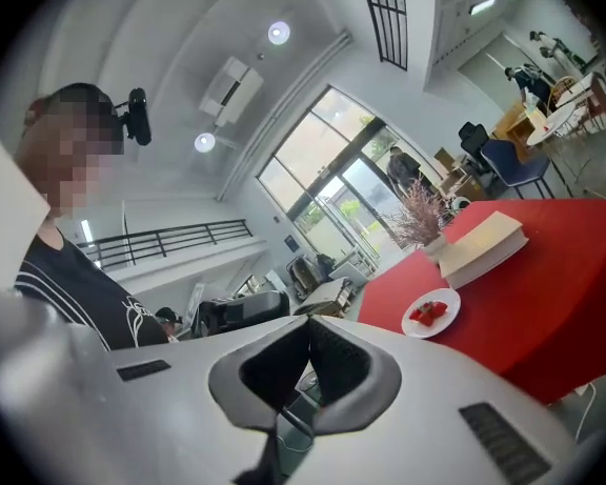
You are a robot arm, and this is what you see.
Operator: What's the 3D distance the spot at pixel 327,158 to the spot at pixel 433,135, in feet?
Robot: 8.2 ft
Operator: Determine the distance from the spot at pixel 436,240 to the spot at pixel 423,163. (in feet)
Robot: 12.1 ft
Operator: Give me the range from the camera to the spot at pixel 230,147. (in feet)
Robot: 14.0 ft
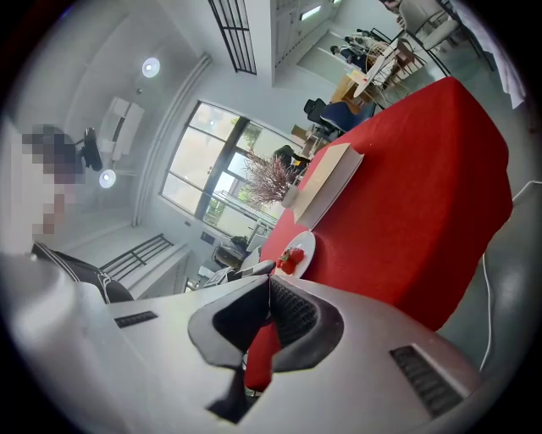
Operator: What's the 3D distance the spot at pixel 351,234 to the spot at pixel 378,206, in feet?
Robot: 0.2 ft
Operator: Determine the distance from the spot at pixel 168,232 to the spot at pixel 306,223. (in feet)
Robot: 16.3 ft
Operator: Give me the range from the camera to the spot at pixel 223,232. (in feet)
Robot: 12.8 ft
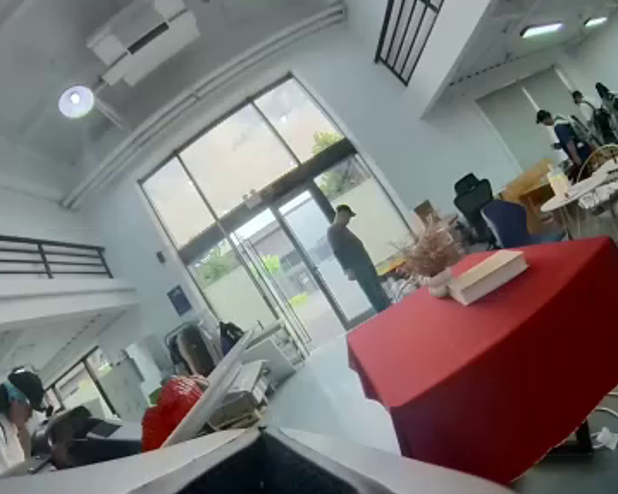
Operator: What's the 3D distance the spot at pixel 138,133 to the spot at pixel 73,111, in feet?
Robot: 3.8 ft
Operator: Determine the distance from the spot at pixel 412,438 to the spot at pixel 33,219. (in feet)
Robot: 16.4 ft
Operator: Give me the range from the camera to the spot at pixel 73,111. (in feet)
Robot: 8.9 ft
